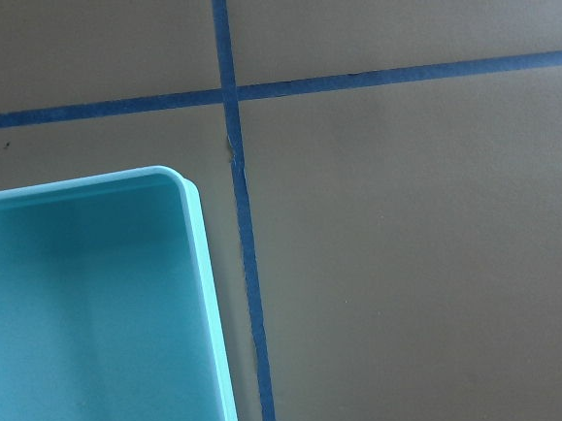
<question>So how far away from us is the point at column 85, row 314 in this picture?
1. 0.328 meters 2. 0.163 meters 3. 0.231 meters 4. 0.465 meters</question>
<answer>1</answer>
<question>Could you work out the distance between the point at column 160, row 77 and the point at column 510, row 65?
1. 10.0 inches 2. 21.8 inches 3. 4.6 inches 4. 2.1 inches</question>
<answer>1</answer>
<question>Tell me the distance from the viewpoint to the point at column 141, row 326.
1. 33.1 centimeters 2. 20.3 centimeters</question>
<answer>1</answer>
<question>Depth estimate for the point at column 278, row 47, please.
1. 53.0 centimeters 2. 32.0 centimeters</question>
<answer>2</answer>
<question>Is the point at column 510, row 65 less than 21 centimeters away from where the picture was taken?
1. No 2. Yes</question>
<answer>1</answer>
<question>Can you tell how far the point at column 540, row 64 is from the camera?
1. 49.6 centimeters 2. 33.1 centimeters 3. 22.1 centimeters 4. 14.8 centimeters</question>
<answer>2</answer>
